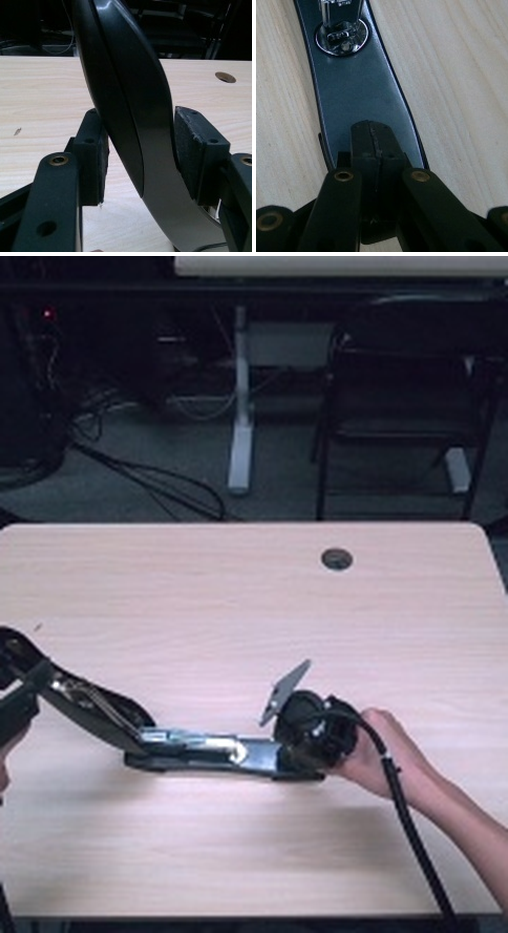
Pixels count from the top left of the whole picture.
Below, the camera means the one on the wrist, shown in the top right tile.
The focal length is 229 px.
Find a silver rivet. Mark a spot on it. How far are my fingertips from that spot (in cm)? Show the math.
Where the fingertips would meet: at (367, 139), depth ≈ 11.2 cm
Silver rivet: at (342, 36), depth ≈ 11.4 cm
Forward = object depth - fingertip depth = 11.4 - 11.2 = 0.2 cm
Right of the fingertips ≈ -1.2 cm
Down from the fingertips ≈ -5.1 cm
Distance = √(forward² + right² + down²) = √(0.2² + (-1.2)² + (-5.1)²) = 5.2 cm
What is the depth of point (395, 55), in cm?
13.5
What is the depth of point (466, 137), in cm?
13.0
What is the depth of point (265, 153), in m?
0.125
